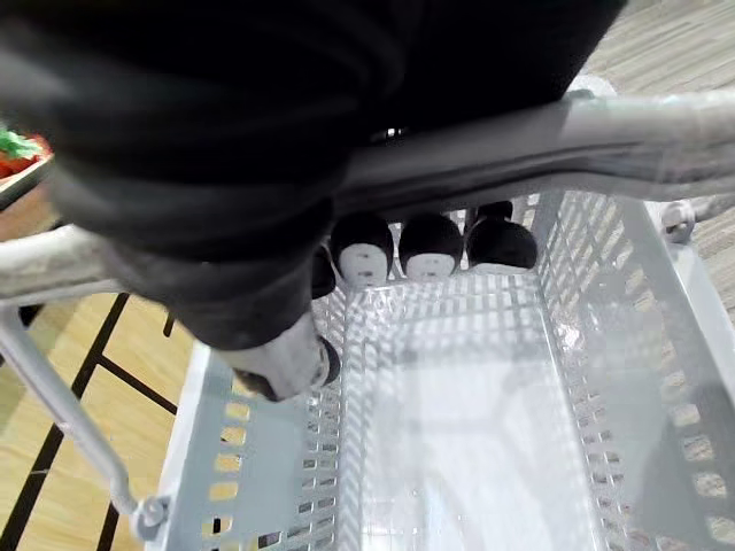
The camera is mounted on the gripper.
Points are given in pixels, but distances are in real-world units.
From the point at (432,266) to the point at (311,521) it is 26.5 cm.
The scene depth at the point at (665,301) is 14.9 cm.
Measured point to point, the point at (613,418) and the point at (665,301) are 10.4 cm apart.
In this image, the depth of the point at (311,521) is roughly 27.4 cm.
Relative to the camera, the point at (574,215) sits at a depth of 24.5 cm.
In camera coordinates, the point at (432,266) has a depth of 10.0 cm.
